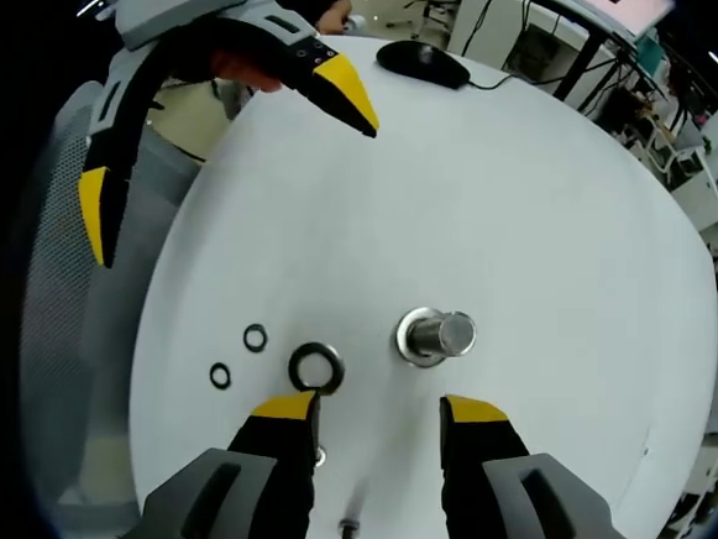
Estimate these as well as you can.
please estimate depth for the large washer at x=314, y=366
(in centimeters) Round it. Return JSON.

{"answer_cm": 16}

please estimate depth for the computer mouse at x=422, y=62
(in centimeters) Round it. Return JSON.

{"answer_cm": 22}

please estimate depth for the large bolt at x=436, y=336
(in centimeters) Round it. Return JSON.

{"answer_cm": 10}

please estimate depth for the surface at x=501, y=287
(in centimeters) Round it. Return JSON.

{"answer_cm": 17}

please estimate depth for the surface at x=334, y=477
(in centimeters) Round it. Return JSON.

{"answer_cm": 13}

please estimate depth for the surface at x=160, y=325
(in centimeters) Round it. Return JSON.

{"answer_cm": 16}

